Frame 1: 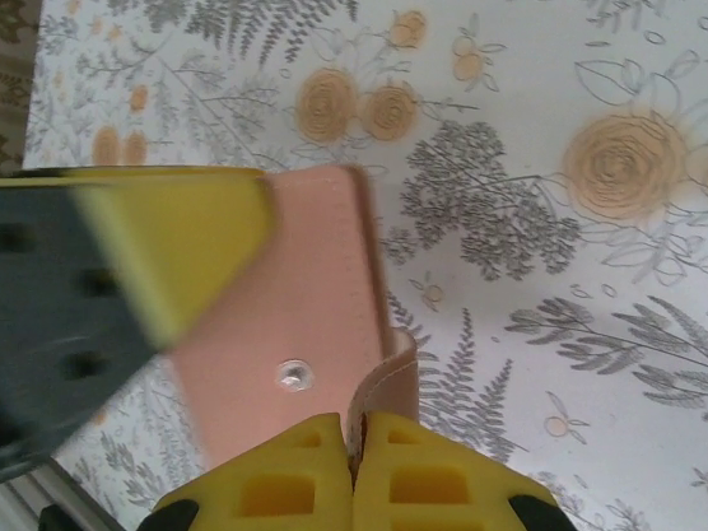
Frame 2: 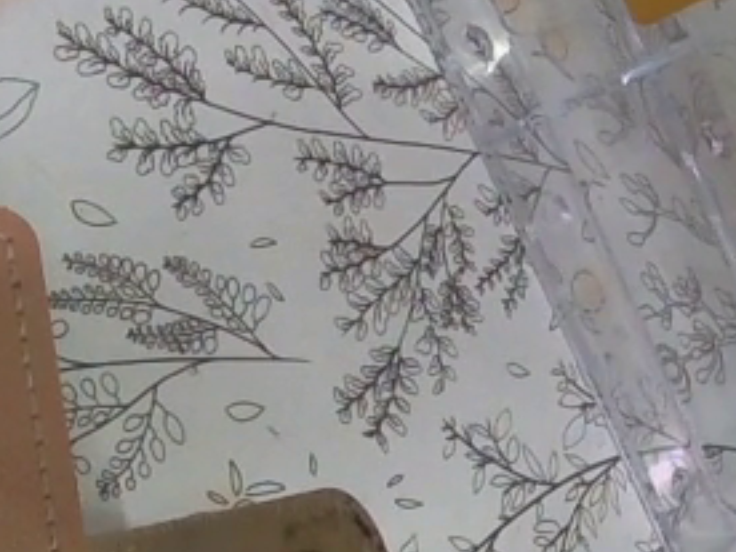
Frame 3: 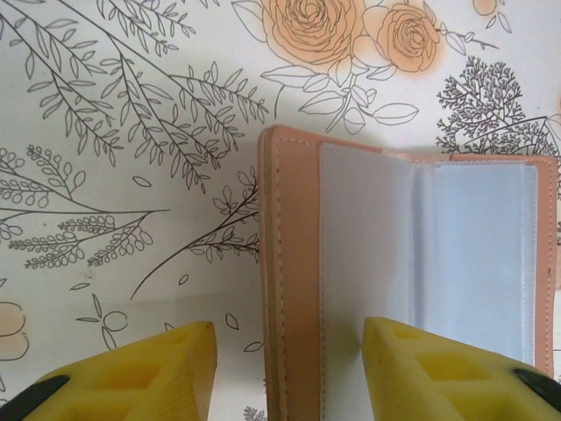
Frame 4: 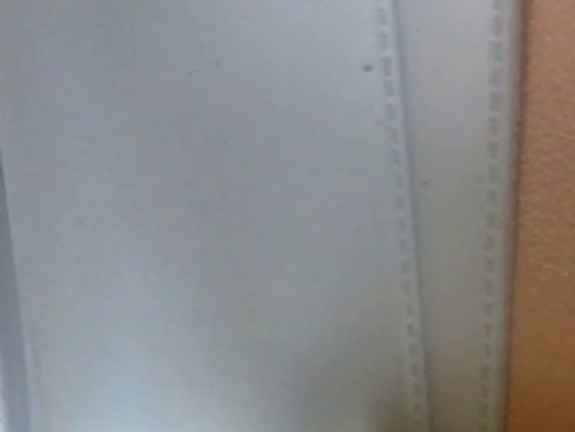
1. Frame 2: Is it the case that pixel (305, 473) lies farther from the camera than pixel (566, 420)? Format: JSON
{"answer": false}
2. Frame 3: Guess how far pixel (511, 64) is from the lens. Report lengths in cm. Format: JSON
{"answer_cm": 14.9}
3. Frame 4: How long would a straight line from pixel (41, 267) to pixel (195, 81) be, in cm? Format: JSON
{"answer_cm": 3.9}
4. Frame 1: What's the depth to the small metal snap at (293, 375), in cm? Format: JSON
{"answer_cm": 13.5}
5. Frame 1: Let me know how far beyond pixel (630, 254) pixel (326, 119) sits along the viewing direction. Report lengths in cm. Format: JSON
{"answer_cm": 7.8}
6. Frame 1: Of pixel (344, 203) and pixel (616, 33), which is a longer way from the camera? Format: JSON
{"answer": "pixel (616, 33)"}
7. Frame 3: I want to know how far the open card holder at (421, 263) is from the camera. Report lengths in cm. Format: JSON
{"answer_cm": 13.3}
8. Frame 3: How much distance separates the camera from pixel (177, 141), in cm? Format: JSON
{"answer_cm": 10.9}
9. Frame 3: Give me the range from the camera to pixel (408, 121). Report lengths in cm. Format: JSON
{"answer_cm": 13.5}
